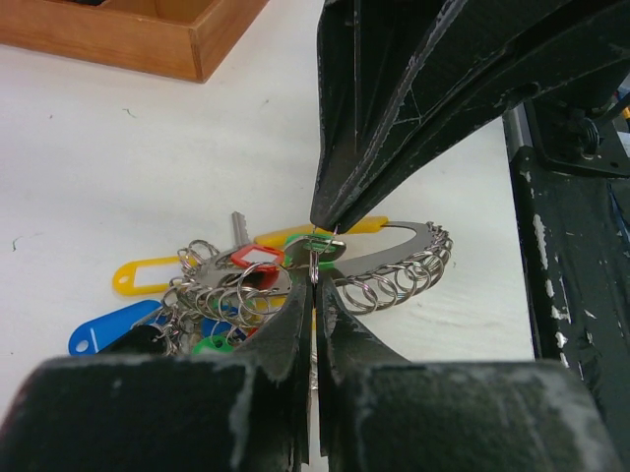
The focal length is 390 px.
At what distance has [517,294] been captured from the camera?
0.754ft

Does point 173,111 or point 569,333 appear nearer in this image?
point 569,333

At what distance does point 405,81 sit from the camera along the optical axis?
98 millimetres

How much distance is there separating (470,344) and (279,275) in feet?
0.381

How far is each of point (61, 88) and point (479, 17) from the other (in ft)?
1.167

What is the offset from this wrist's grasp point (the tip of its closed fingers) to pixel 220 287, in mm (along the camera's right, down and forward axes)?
(-42, 4, 19)

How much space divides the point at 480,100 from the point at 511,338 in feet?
0.513

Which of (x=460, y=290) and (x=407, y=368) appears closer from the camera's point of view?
(x=407, y=368)

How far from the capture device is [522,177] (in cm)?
29.6

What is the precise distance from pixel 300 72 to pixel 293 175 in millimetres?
139

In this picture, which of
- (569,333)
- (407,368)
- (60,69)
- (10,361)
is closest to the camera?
(407,368)

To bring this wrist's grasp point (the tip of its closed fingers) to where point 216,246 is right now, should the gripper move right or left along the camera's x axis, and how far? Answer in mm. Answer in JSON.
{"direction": "left", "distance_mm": 62}

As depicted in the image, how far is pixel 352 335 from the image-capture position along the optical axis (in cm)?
8.9

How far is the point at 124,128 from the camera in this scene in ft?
0.971

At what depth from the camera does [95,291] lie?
211 mm

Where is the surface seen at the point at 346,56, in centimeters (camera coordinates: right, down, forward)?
(0.9, -6.4, 13.7)

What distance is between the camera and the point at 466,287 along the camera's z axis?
0.755ft

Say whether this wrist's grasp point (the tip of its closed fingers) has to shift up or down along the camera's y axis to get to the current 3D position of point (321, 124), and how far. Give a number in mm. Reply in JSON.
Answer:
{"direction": "up", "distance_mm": 61}

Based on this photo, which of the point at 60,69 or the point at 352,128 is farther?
the point at 60,69

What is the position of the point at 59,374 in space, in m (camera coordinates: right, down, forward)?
(-0.023, 0.012, 0.033)

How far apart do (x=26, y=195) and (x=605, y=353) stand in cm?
36.4

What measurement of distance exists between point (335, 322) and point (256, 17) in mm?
425

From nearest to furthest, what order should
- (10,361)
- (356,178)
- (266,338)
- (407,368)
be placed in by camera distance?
1. (407,368)
2. (266,338)
3. (356,178)
4. (10,361)

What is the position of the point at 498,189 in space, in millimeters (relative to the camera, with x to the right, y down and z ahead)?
(132, -34, 284)

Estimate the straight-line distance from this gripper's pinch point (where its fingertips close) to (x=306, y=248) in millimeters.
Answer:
17

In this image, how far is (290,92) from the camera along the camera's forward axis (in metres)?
0.340

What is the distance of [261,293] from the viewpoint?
0.524ft
